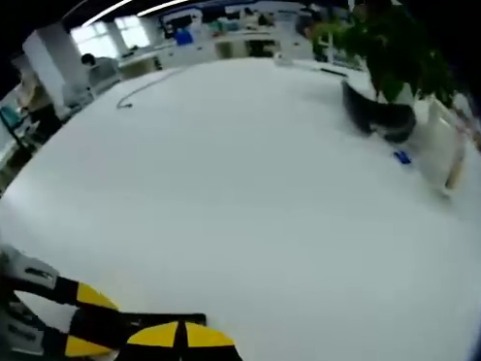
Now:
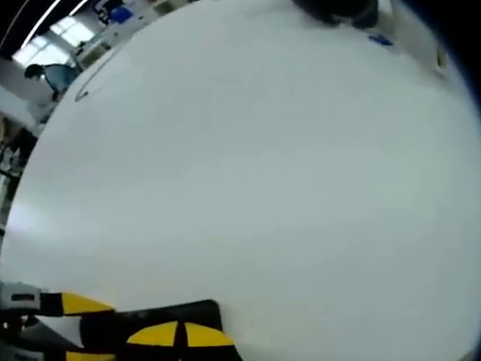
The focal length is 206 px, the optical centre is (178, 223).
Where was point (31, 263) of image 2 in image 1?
[26, 237]
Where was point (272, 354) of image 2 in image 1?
out of view
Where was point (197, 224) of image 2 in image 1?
[205, 259]
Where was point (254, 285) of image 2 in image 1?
[237, 314]
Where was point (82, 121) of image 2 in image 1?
[118, 129]
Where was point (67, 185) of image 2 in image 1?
[88, 182]
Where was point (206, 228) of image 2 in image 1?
[211, 264]
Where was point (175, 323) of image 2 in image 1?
on the gripper
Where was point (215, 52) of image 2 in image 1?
[257, 120]
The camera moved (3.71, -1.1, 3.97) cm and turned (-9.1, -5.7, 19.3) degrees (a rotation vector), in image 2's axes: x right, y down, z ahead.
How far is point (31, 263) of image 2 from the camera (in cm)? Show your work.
Match in image 1: (26, 237)
Lens distortion: too large to triangulate
Depth by eye ≈ 33.2 cm
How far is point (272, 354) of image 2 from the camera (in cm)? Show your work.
Match in image 1: out of view, so can't triangulate
Depth by eye ≈ 10.1 cm
